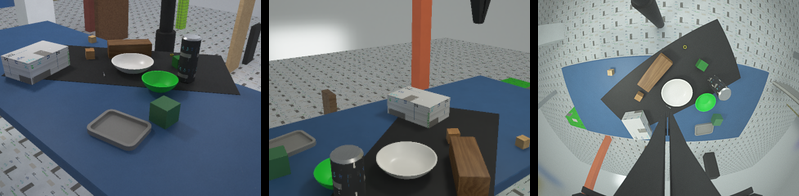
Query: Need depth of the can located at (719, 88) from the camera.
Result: approximately 33.8 centimeters
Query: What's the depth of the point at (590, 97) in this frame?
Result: approximately 50.6 centimeters
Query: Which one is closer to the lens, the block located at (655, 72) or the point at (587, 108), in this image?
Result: the block located at (655, 72)
